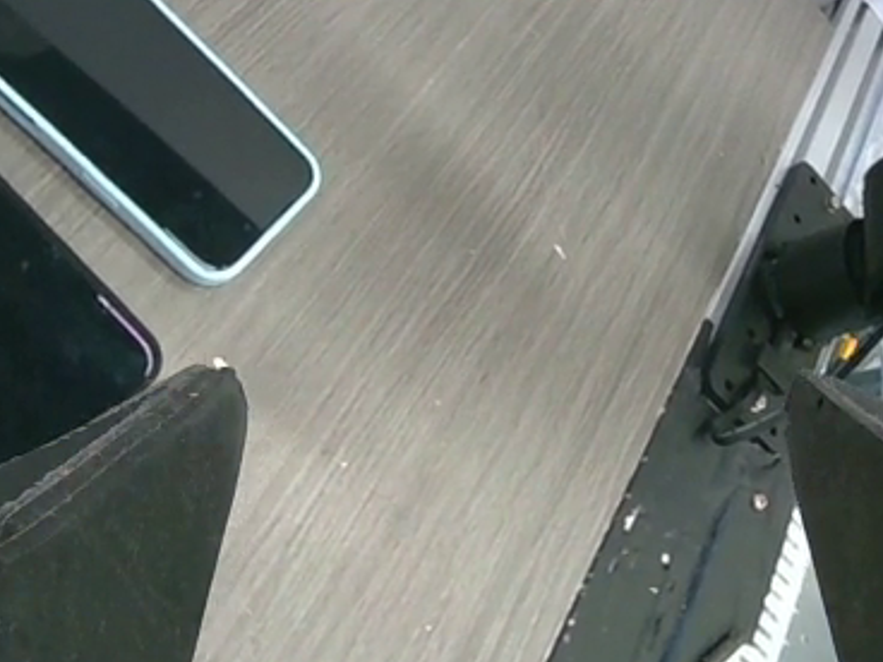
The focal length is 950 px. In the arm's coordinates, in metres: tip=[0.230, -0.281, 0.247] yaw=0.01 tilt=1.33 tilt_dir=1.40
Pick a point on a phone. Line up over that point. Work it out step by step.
Phone: at (29, 5)
Going straight down, the gripper lands at: (132, 543)
Gap right in the picture ~ -0.069 m
Gap up in the picture ~ 0.185 m
Picture right, in the arm's axes = (cos(yaw), sin(yaw)) = (cos(0.01), sin(0.01)) = (1.000, 0.010)
Picture up, in the arm's axes = (-sin(yaw), cos(yaw)) = (-0.010, 1.000)
Move = gap right * picture right + gap up * picture up = -0.069 * (1.000, 0.010) + 0.185 * (-0.010, 1.000) = (-0.071, 0.184) m
Goal = tip + move = (0.230, -0.281) + (-0.071, 0.184) = (0.159, -0.097) m
Length of the move = sqrt((-0.071)**2 + 0.184**2) = 0.197 m
Lined up before the move (within 0.02 m)? 0.197 >= 0.02, so no
